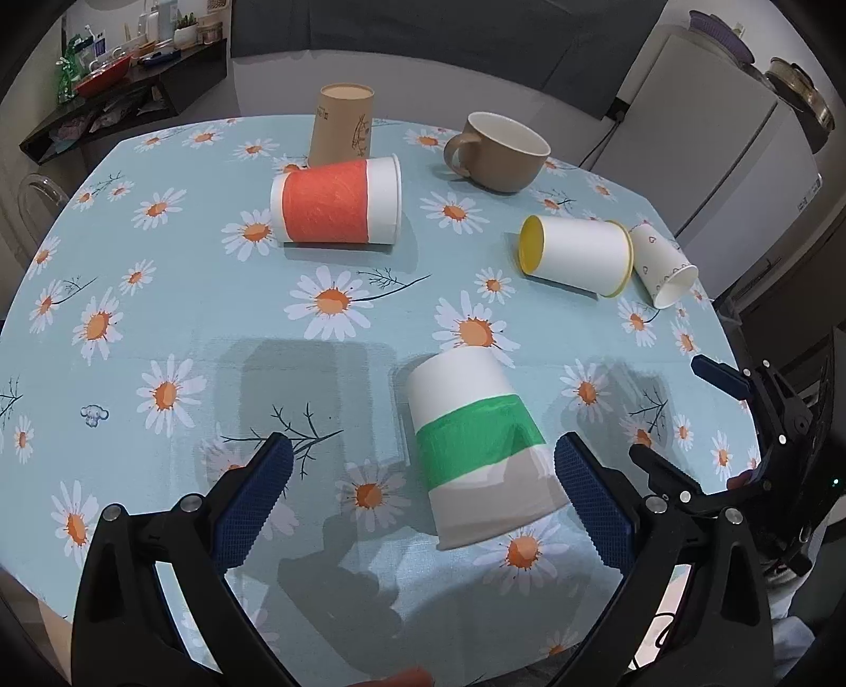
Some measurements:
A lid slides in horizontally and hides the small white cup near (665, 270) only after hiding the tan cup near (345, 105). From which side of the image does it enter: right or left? Left
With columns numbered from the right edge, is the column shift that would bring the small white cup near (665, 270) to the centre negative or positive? Positive
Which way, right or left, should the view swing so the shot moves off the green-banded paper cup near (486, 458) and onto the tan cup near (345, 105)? Left
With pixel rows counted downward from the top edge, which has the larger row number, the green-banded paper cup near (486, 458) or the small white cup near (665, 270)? The green-banded paper cup
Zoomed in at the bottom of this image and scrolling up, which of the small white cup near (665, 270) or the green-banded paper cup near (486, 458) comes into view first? The green-banded paper cup
